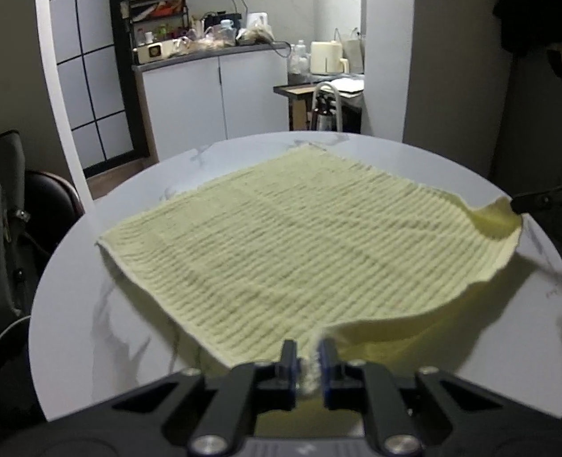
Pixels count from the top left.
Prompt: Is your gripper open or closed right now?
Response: My gripper is closed, or nearly closed, on the edge of the yellow cloth.

Prompt: Is the camera closer to the towel at (292,241) than to the round table at (87,348)? Yes or no?
Response: No

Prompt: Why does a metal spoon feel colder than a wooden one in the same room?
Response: Metal conducts heat away from your hand faster than wood does.

Prompt: How far from the camera would you say point (132,188) is? Answer in millimeters.
Response: 421 mm

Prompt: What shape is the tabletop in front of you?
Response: Round

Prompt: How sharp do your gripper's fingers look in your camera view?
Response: Blurry and out of focus

